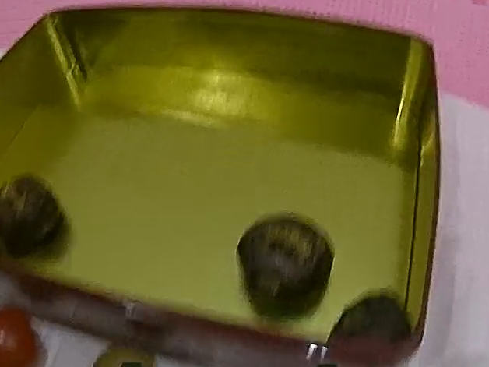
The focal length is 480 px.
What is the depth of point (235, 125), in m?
0.259
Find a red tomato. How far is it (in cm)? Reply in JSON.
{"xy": [3, 343], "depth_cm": 18.0}
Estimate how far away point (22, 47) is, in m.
0.254
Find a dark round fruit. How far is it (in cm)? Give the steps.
Location: (284, 255)
Endpoints: (242, 275), (332, 256)
Size in pixels = √((332 - 242)² + (275 - 256)²) = 92 px
Actual size ≈ 3.7 cm
Depth = focal length · actual size / size in pixels = 480 · 3.7 / 92 = 19.3 cm
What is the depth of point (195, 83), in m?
0.280
